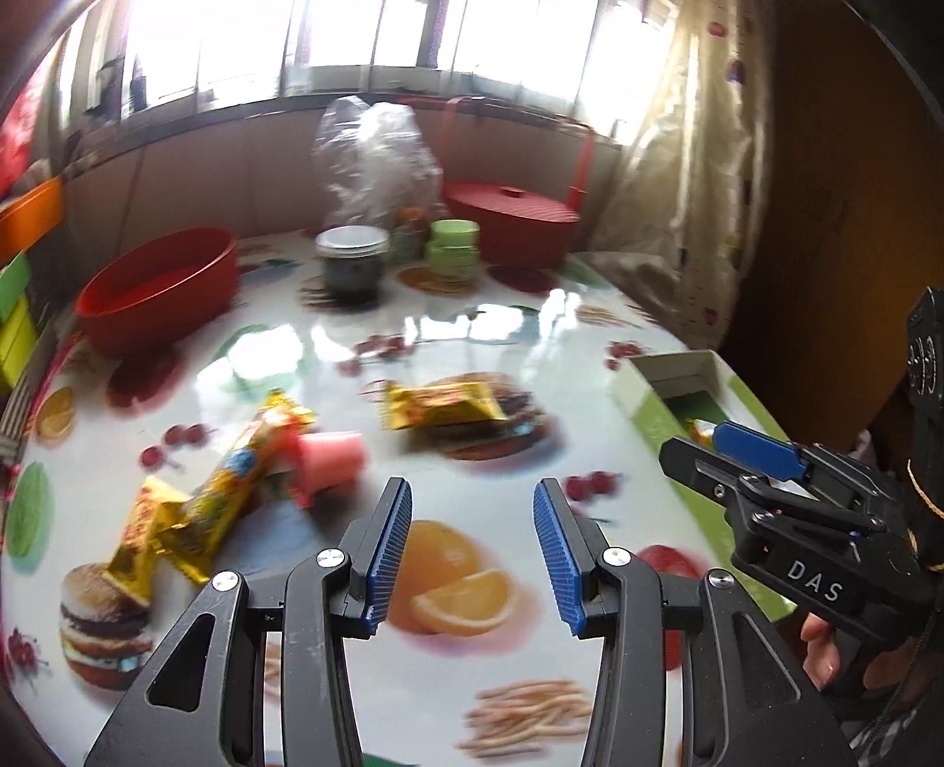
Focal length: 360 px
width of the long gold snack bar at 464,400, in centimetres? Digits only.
2.8

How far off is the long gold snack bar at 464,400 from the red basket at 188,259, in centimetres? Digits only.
42.6

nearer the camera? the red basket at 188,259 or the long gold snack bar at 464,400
long gold snack bar

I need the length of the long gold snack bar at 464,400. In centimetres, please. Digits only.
8.0

